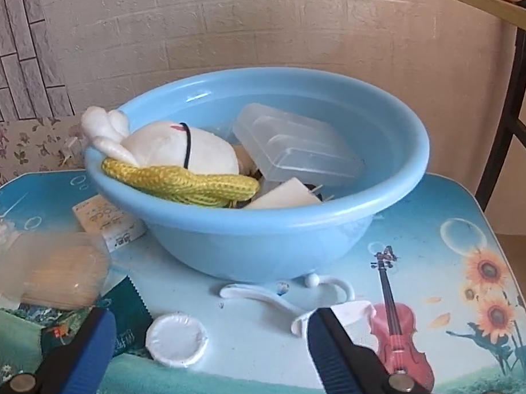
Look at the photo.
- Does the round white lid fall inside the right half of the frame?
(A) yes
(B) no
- (B)
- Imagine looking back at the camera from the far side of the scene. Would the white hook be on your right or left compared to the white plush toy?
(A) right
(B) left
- (B)
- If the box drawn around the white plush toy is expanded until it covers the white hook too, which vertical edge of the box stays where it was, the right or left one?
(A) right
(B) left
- (B)
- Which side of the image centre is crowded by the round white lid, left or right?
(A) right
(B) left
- (B)
